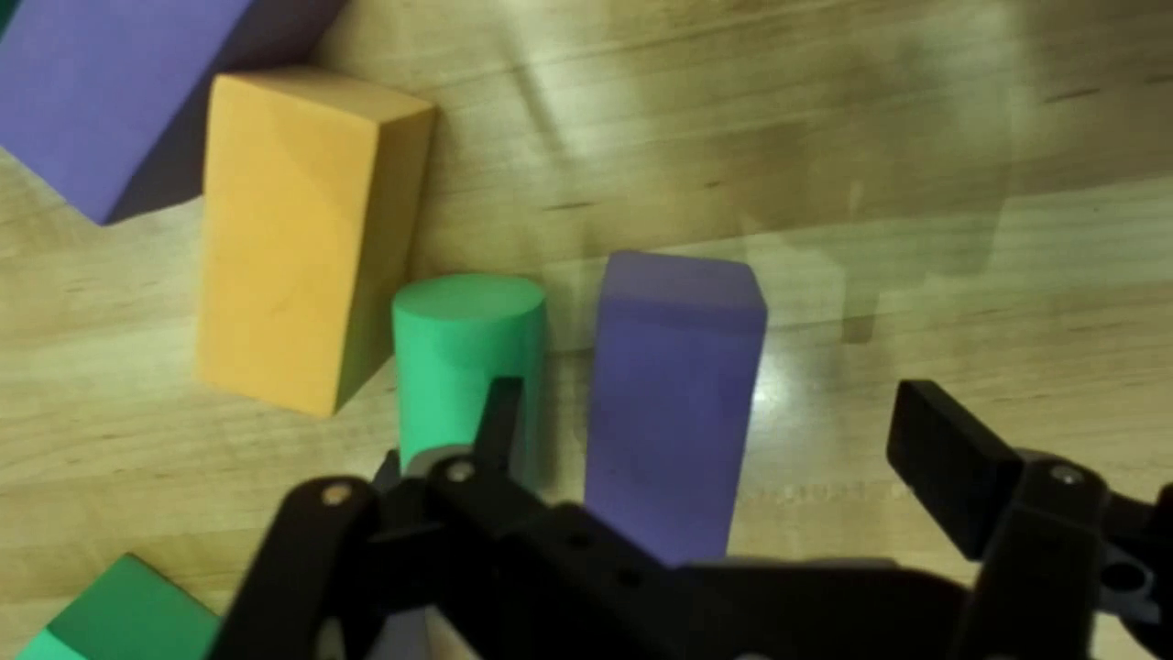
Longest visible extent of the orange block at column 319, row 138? ~8.2 cm
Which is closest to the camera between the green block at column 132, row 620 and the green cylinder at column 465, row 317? the green cylinder
